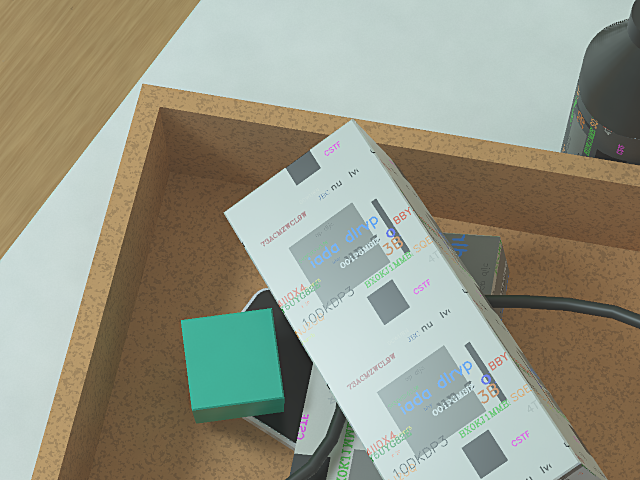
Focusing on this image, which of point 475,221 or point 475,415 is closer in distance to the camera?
point 475,415

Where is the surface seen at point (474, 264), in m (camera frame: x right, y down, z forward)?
(0.081, 0.013, 0.909)

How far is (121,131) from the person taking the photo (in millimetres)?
1013

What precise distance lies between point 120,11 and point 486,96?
865 millimetres

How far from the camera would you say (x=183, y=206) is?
3.238 feet

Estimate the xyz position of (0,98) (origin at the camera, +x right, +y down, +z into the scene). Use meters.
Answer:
(-0.325, -0.144, 1.770)

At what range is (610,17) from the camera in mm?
1048

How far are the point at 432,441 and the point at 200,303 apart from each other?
22.0cm

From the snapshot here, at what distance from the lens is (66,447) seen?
2.776ft

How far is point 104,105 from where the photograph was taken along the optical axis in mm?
1766

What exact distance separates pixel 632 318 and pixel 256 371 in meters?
0.189

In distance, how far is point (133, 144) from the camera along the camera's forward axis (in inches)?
36.31

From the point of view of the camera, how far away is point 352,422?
2.620 ft

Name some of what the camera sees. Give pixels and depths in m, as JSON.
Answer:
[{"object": "cube", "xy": [233, 365], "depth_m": 0.880}]

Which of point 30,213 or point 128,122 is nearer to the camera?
point 128,122

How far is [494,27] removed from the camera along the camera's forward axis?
1.045m

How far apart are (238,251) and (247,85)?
11.1cm

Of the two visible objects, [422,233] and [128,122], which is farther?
[128,122]
